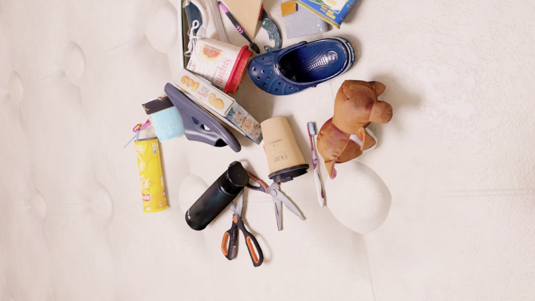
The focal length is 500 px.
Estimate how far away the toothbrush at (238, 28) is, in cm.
119.5
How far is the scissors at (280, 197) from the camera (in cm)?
118.9
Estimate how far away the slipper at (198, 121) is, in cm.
125.0
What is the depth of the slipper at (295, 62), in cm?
105.2
